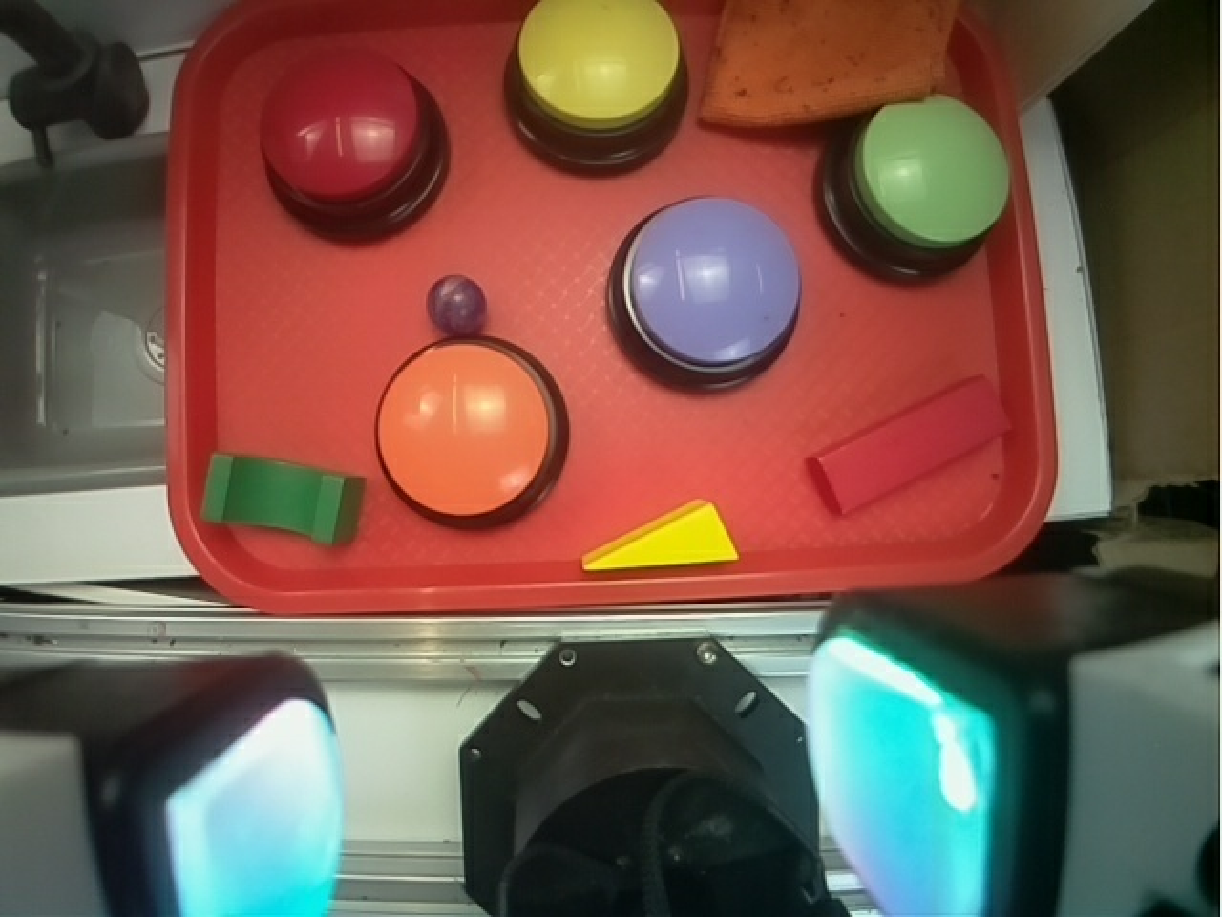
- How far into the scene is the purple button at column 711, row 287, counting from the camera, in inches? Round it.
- Roughly 10 inches from the viewpoint.
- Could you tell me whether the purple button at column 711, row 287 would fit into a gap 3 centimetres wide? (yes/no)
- No
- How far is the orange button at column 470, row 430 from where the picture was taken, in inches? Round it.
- 10 inches.
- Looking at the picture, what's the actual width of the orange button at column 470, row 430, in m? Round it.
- Something like 0.08 metres.
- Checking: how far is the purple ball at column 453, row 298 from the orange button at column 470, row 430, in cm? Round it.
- It comes to 6 centimetres.
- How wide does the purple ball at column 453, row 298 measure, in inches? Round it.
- Somewhere near 1 inch.
